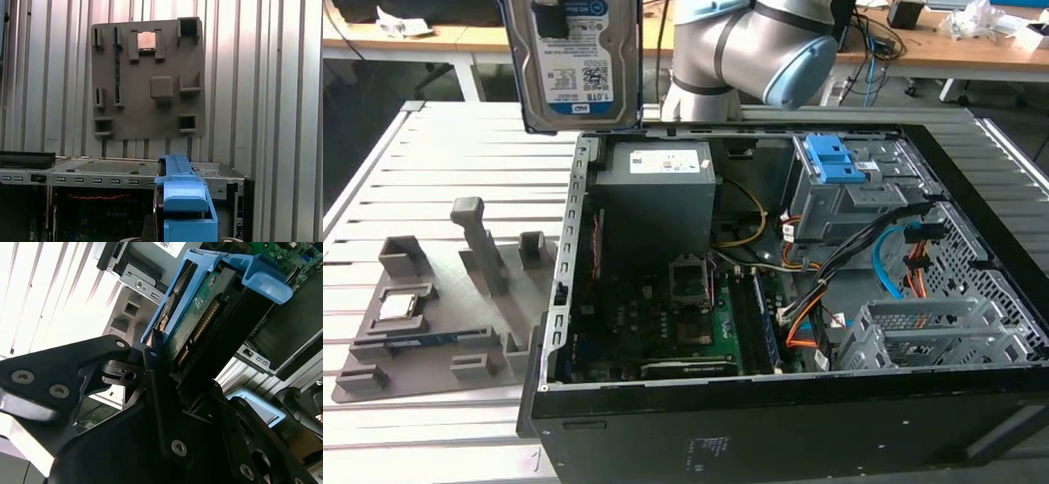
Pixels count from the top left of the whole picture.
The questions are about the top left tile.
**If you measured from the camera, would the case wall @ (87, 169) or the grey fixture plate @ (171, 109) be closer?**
the case wall

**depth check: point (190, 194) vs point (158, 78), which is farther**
point (158, 78)

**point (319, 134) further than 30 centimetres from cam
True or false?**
true

